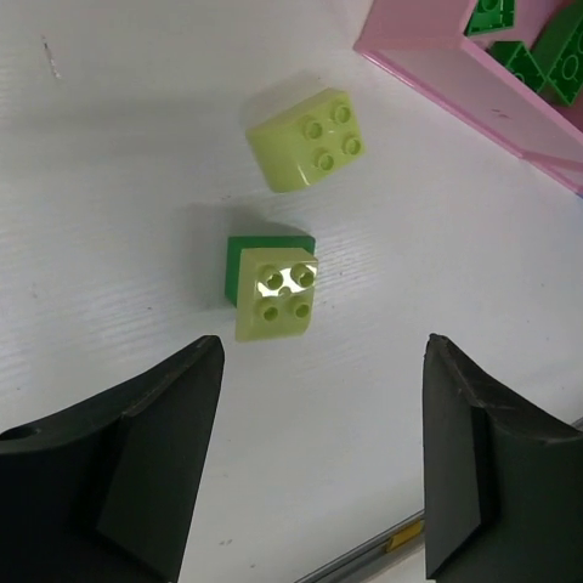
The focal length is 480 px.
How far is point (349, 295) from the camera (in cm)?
29.0
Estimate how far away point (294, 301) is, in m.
0.223
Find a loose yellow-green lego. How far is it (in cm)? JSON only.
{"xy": [304, 136], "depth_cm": 21.3}
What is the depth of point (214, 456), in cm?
28.7
